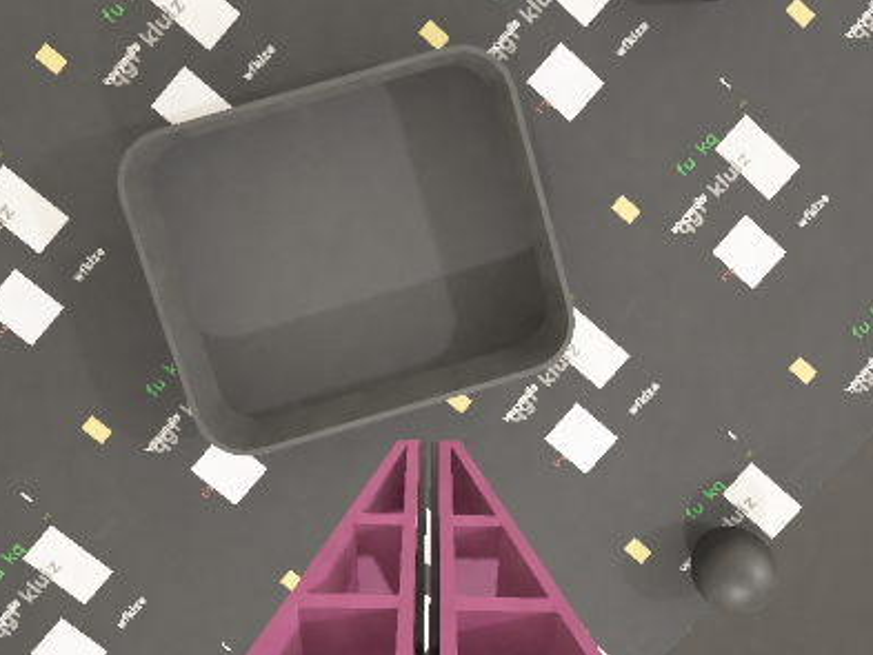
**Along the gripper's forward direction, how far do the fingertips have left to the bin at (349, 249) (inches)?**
The bin at (349, 249): 12.6 inches.

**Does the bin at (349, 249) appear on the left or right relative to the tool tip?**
left

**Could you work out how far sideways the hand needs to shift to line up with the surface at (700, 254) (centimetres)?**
For the surface at (700, 254): 16.6 centimetres right.

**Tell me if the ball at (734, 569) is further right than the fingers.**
Yes

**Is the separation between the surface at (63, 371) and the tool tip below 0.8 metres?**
Yes

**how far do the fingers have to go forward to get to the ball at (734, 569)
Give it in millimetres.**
225 millimetres in the pointing direction.

